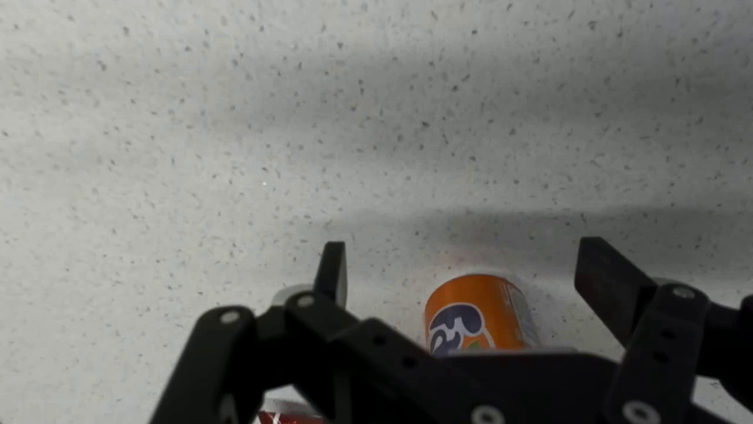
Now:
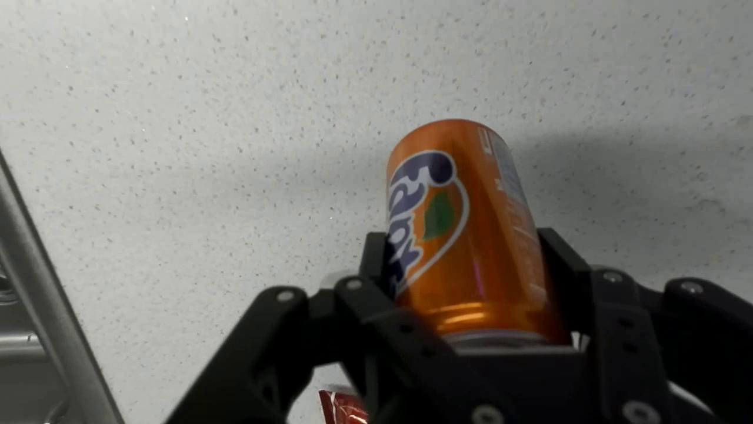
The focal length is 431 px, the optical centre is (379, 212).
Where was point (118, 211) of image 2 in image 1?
out of view
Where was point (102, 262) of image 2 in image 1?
out of view
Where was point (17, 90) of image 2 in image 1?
out of view
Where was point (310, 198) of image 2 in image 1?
[229, 150]
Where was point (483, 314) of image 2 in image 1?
moved
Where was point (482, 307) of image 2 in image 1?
moved
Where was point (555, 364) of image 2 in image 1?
on the gripper
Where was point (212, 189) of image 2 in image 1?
[68, 129]
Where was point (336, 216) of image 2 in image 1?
[272, 181]
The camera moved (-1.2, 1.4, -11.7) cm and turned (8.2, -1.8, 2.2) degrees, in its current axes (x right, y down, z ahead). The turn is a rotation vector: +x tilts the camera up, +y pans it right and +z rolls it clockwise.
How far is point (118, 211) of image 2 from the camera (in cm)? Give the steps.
Match in image 1: out of view, so can't triangulate
Depth ~ 33.3 cm
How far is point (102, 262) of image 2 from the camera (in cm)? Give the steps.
Match in image 1: out of view, so can't triangulate
Depth ~ 35.3 cm
